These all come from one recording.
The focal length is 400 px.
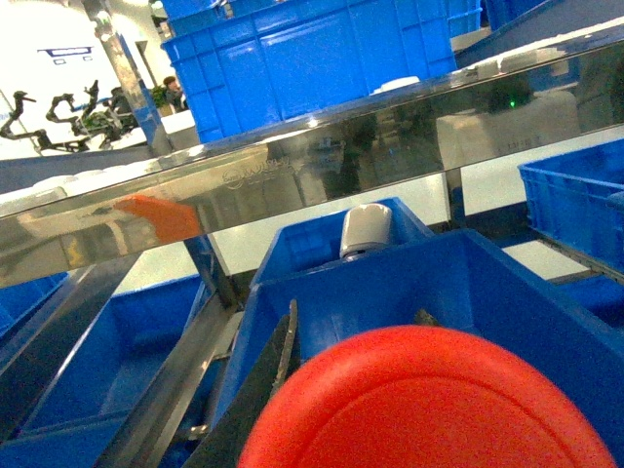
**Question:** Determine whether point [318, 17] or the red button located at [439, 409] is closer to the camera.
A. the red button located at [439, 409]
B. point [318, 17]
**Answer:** A

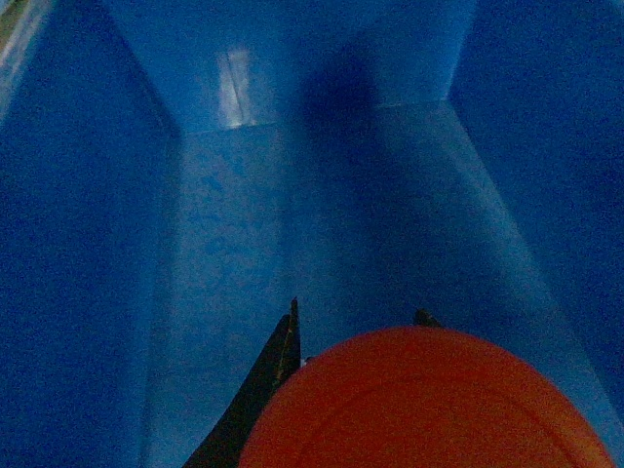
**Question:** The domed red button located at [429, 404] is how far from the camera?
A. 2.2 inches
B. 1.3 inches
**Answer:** A

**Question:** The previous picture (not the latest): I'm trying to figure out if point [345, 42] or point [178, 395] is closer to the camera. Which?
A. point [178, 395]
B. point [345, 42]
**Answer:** B

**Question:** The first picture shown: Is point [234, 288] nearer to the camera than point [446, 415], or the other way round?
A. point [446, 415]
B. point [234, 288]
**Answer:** A

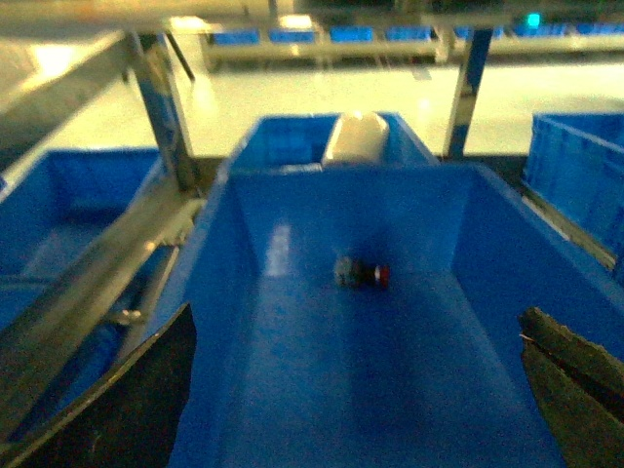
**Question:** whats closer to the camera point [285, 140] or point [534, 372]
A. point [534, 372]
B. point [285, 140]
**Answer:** A

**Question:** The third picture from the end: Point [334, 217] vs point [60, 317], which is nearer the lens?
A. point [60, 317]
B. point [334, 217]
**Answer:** A

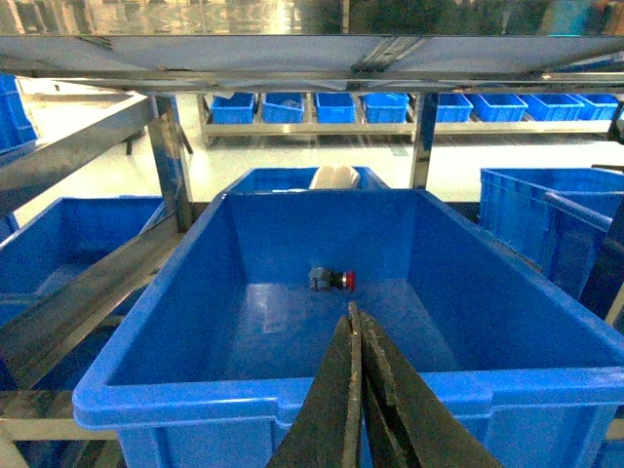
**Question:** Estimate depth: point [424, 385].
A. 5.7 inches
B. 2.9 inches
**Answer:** B

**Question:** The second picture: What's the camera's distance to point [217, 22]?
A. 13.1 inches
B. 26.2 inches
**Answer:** A

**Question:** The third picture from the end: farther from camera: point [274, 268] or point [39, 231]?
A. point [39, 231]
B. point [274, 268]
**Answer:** B

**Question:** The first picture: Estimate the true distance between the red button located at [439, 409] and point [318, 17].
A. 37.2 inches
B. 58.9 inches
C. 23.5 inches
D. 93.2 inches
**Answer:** C

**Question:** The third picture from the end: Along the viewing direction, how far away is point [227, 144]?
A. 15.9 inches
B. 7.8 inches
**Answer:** A

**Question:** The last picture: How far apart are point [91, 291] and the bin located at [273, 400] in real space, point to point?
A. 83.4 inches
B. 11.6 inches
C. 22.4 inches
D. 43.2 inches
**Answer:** C

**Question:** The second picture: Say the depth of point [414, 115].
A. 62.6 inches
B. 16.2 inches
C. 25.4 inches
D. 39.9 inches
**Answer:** B

